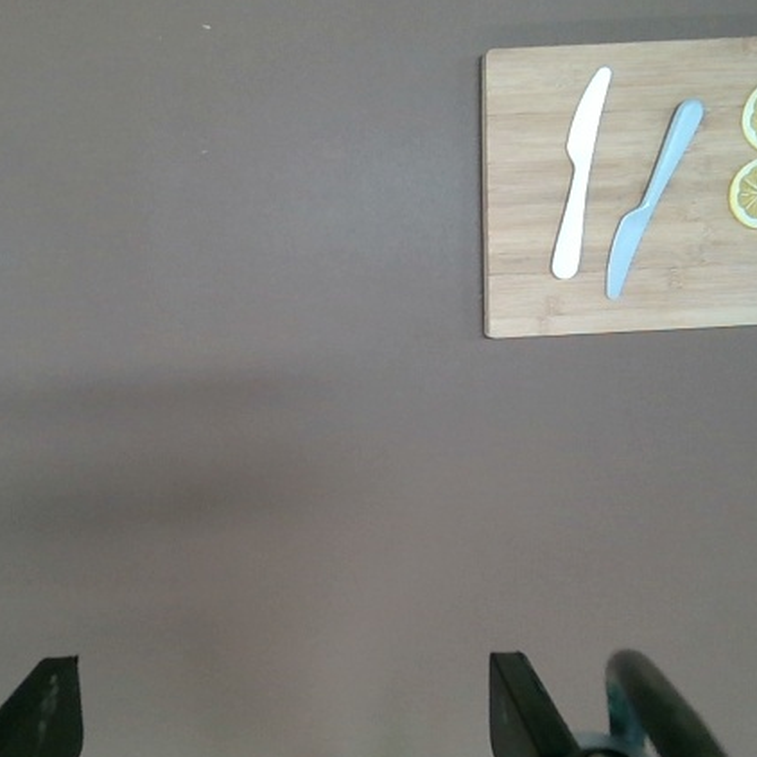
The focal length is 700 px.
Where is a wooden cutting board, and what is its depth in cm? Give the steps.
Pixel: (707, 269)
Endpoints: (675, 42), (688, 327)
Span in the image = sqrt((688 - 675)^2 + (327 - 42)^2) = 285 px
Actual span: about 24.1 cm
Depth = focal length * actual span / span in the image = 700 * 24.1 / 285 = 59.2 cm
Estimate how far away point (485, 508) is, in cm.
65.9
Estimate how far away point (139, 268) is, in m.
0.607
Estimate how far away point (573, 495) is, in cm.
65.9
